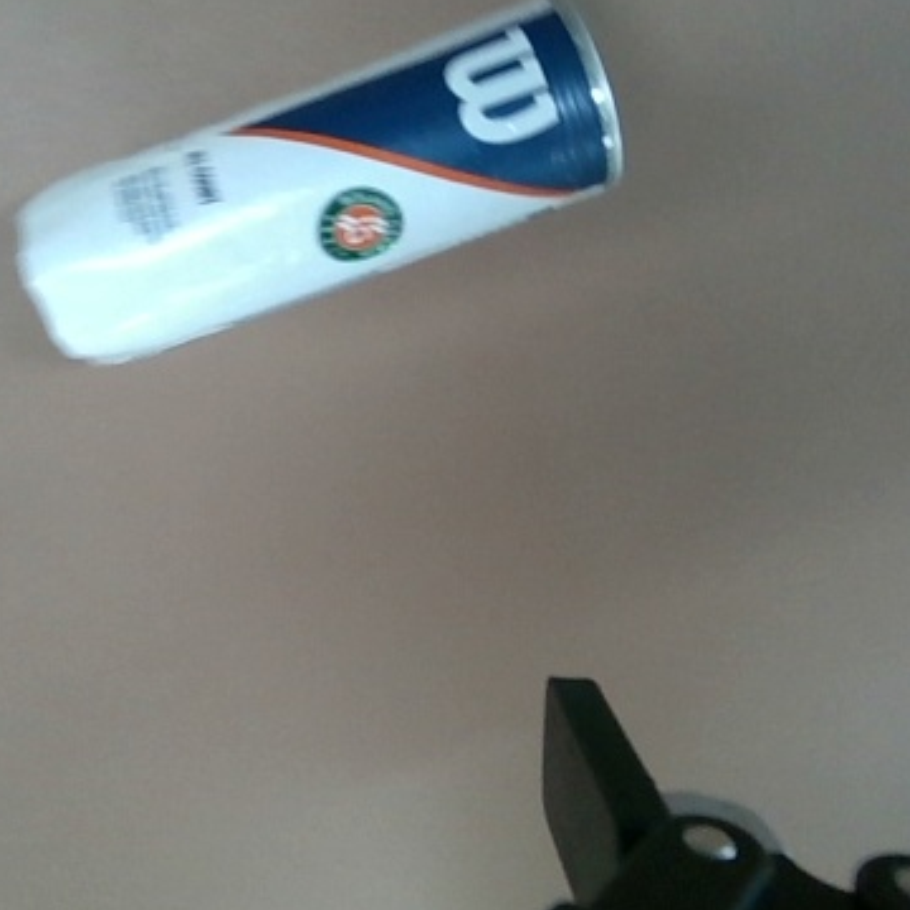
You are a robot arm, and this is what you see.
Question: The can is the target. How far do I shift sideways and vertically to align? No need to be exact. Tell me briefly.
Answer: 10 mm right and 106 mm up, then it's aligned.

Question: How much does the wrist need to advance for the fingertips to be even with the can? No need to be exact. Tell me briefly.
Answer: Something like 176 mm.

